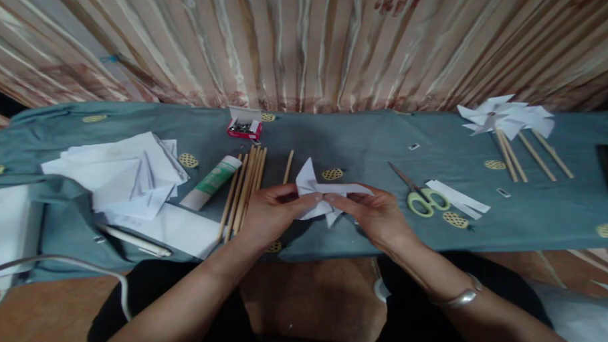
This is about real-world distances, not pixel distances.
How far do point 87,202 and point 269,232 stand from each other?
0.268 metres

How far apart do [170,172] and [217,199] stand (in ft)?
0.297

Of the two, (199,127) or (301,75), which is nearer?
(199,127)

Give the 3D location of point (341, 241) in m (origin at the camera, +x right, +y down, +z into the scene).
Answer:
(0.053, 0.135, 0.301)

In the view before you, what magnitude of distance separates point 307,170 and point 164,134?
30.2 centimetres

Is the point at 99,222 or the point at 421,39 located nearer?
the point at 99,222

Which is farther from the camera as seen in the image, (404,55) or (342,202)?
(404,55)

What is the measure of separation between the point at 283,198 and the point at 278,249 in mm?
97

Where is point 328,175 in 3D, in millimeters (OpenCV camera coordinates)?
(41, 11, 363)

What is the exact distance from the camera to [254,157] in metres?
0.368

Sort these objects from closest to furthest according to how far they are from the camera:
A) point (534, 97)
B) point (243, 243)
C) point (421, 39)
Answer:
1. point (243, 243)
2. point (421, 39)
3. point (534, 97)

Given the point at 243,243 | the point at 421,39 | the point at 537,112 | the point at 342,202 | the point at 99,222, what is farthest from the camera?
the point at 421,39

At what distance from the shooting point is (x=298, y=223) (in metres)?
0.312

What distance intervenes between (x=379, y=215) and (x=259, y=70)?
26.13 inches

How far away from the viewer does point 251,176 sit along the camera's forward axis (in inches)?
13.66

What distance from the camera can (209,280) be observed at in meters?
0.194

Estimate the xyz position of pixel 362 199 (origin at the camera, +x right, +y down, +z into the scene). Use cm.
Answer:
(7.7, 5.1, 28.1)

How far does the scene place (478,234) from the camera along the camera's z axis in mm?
333

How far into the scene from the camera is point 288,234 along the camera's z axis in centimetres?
30.1

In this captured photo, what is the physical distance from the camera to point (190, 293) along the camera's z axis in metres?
0.187

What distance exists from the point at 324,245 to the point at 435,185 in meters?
0.238

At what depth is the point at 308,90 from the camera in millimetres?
703

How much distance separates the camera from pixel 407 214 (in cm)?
34.0
